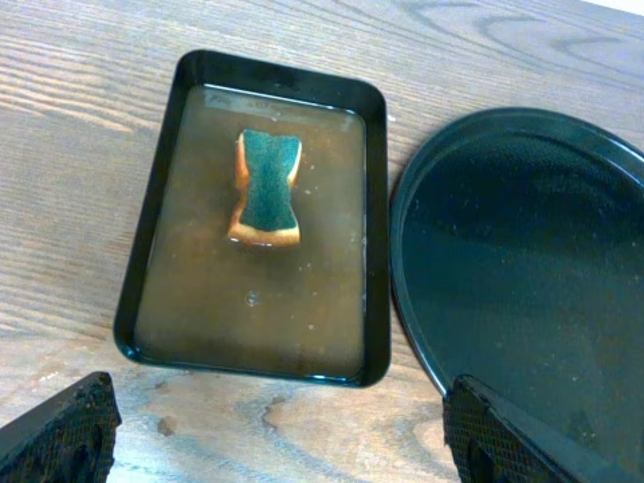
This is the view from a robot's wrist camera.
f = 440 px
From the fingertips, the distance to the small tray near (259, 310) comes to 0.238 meters.
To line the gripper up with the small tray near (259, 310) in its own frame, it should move 0.018 meters to the left and 0.121 meters down.
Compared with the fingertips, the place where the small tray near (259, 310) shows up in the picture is higher.
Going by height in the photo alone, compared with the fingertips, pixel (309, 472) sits lower.
